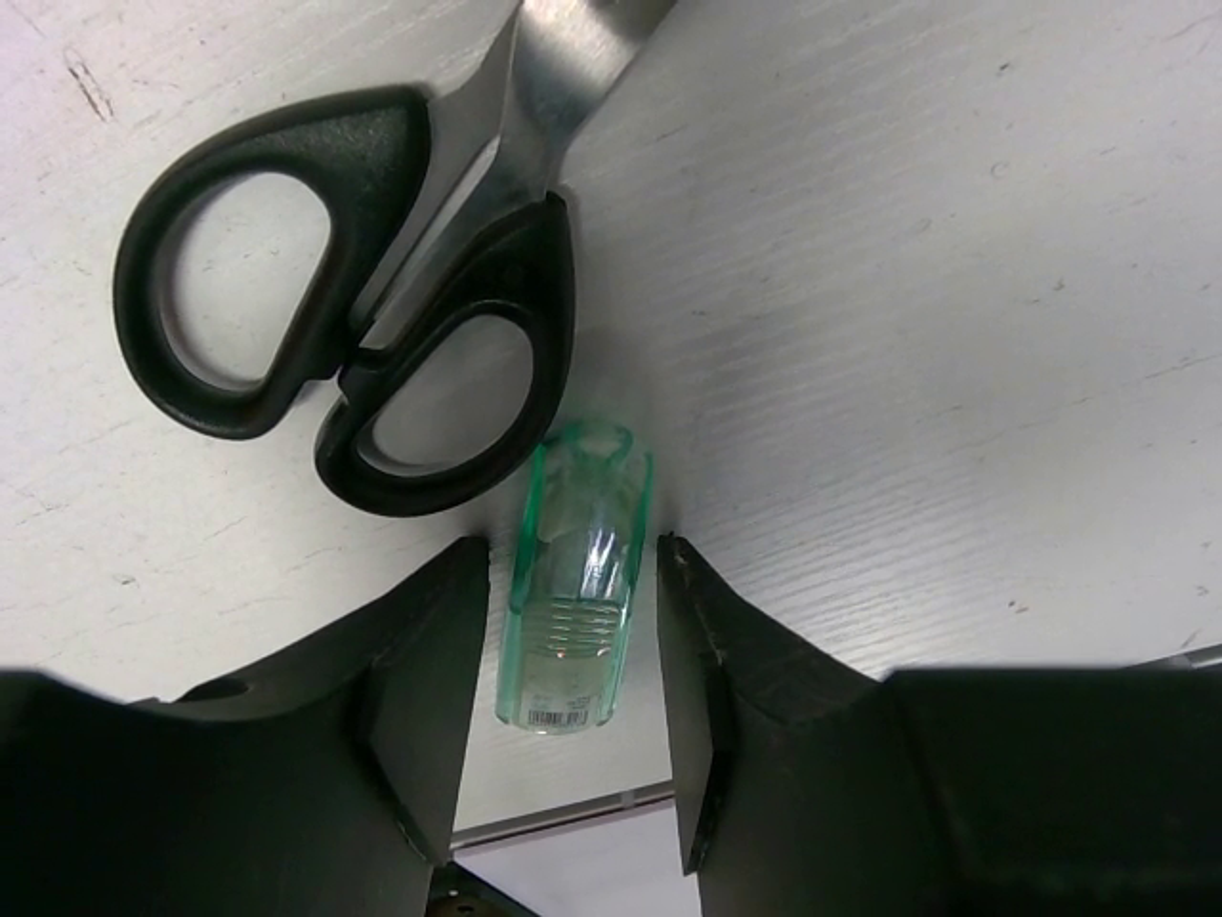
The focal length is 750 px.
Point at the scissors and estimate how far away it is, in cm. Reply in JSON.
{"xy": [440, 247], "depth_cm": 10.3}
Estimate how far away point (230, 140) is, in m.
0.094
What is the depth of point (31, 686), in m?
0.035
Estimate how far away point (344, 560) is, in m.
0.150
